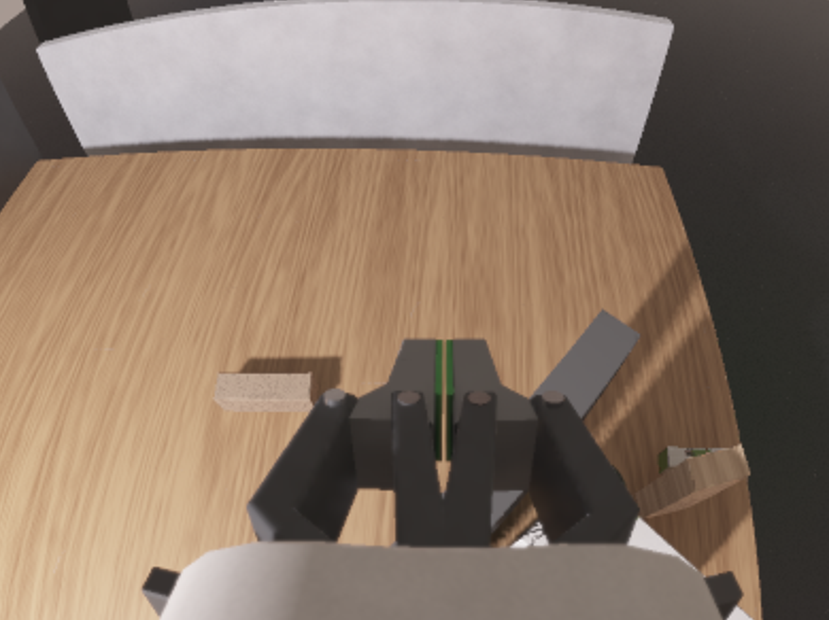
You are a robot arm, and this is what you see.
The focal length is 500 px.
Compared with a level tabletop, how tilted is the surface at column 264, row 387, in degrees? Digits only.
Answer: 1
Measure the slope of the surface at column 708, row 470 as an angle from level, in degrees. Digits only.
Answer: 0
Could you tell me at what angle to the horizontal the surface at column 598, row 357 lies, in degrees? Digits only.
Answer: 0
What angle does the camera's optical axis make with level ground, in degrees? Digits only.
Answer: 57
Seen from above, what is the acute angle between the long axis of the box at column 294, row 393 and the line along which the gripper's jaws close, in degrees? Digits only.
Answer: 4
